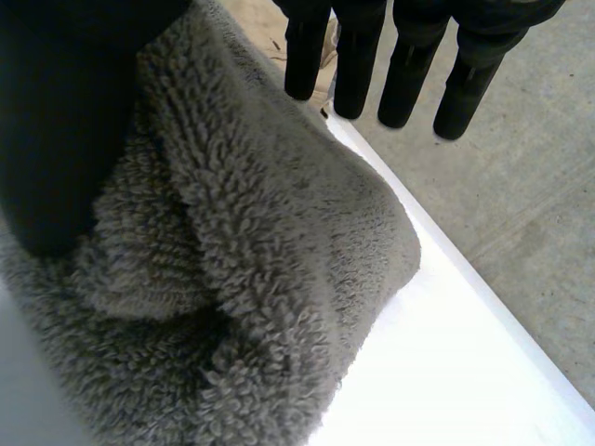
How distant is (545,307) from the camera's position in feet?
1.866

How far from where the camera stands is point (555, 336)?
21.85 inches

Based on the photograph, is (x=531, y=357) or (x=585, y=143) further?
(x=585, y=143)

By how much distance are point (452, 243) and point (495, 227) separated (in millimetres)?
75

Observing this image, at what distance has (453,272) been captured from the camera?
47.2 cm

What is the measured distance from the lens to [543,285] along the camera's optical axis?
0.574 meters

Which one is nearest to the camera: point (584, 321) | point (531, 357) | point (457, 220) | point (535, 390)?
point (535, 390)

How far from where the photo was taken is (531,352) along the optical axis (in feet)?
1.555

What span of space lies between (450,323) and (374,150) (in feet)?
1.794

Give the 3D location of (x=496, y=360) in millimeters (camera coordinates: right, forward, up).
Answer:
(184, 330, -128)

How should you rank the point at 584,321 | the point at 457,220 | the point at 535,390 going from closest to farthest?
the point at 535,390 → the point at 584,321 → the point at 457,220

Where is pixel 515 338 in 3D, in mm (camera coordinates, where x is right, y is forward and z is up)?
(285, 467, -153)

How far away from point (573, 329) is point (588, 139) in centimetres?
29.3

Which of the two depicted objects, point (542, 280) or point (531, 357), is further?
point (542, 280)

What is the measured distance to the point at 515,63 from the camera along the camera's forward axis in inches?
25.49

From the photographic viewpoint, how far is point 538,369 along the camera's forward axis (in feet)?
1.418

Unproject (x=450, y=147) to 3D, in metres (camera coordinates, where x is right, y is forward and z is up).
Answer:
(0.298, 0.698, 0.139)

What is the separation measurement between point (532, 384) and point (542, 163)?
391 mm

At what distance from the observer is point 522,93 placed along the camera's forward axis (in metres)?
0.633

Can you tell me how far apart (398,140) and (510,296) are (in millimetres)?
365

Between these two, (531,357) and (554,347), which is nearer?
(531,357)

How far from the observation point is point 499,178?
2.089ft

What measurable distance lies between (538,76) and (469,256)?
13.05 inches
